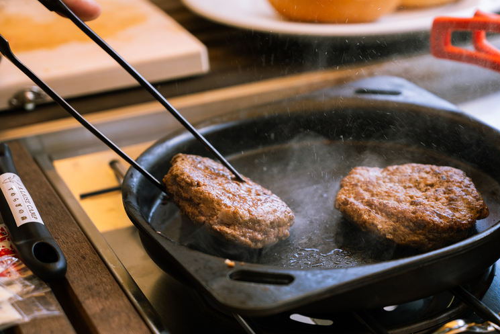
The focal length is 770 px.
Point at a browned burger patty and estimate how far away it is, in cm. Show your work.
Location: (411, 203)
Endpoints: (336, 195), (488, 212)
Size in the image = sqrt((488 - 336)^2 + (212 - 195)^2) = 153 px
Actual size: about 9.6 cm
Depth = focal length * actual size / size in the image = 770 * 9.6 / 153 = 48.3 cm
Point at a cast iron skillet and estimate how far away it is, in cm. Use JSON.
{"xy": [310, 191], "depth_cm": 54.4}
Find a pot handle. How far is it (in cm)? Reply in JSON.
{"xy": [491, 54], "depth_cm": 59.1}
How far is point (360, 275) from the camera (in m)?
0.40
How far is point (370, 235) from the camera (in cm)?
48.6
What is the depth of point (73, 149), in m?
0.64
